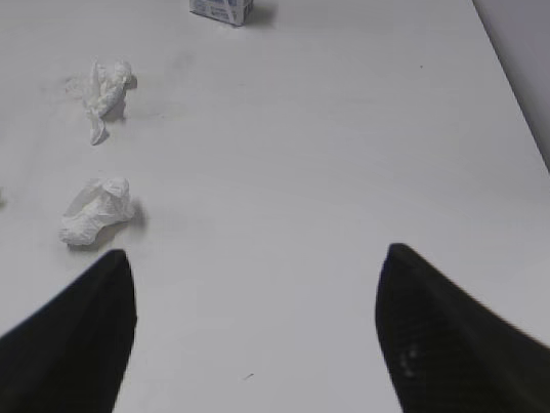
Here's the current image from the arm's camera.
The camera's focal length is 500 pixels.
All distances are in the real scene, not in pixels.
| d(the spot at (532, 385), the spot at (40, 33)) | 57.1 centimetres |
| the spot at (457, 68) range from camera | 50.4 centimetres |
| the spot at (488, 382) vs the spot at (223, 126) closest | the spot at (488, 382) |
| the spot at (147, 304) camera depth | 34.6 centimetres |
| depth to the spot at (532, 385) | 6.9 centimetres |
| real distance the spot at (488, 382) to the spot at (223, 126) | 39.6 centimetres |
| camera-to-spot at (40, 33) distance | 52.1 centimetres |
